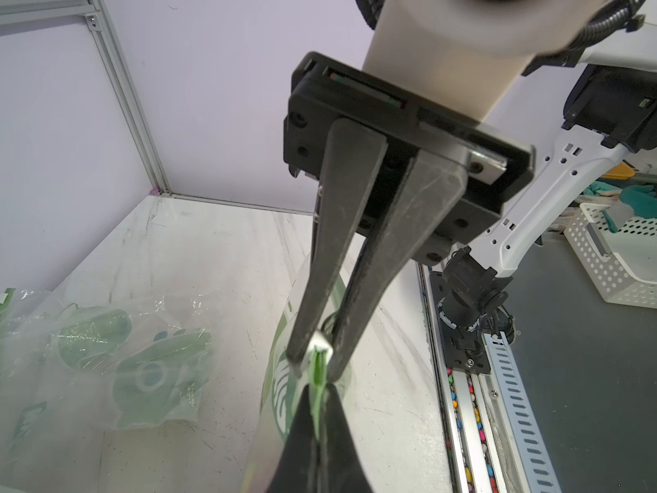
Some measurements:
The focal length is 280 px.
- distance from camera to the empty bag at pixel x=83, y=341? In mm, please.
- 454 millimeters
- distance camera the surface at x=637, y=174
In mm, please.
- 705 millimeters
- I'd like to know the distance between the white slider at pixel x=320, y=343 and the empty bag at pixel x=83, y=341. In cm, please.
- 55.4 centimeters
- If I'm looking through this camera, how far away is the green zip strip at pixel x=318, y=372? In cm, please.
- 9.1 centimeters
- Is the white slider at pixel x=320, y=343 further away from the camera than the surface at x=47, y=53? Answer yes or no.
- no
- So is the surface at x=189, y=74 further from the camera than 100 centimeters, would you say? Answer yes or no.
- no
